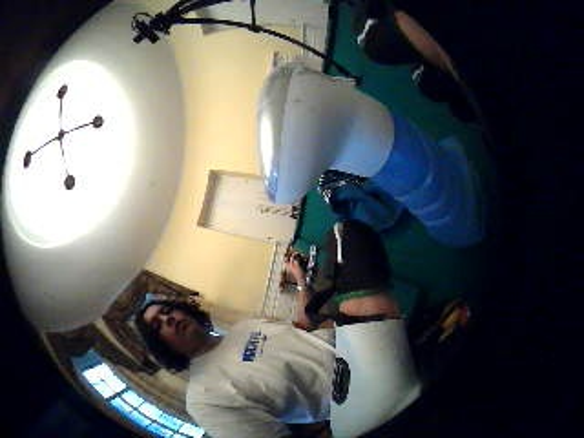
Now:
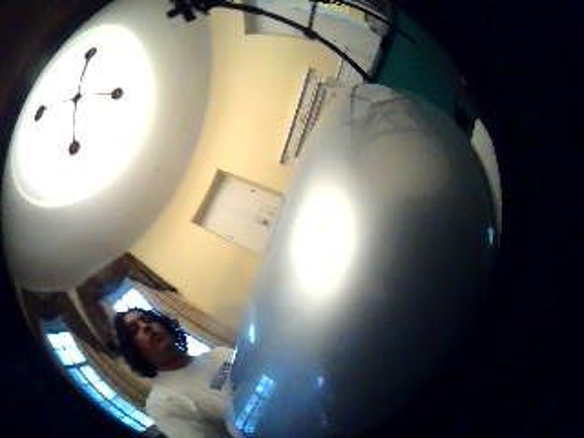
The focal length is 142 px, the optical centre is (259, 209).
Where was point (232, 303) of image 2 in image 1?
[253, 293]
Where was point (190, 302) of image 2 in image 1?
[213, 301]
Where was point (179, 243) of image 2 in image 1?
[190, 249]
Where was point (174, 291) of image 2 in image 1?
[196, 294]
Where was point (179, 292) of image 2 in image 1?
[201, 295]
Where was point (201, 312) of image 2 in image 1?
[225, 308]
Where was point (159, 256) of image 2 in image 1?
[174, 265]
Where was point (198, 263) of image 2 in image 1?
[212, 263]
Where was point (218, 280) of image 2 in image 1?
[234, 274]
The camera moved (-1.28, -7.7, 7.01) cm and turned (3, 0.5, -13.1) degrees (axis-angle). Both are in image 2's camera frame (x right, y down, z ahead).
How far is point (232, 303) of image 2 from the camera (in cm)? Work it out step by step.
In image 1: (253, 293)
Lens distortion: too large to triangulate
Depth by eye ≈ 210.1 cm
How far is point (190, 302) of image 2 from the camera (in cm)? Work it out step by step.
In image 1: (213, 301)
Lens distortion: too large to triangulate
Depth by eye ≈ 199.4 cm
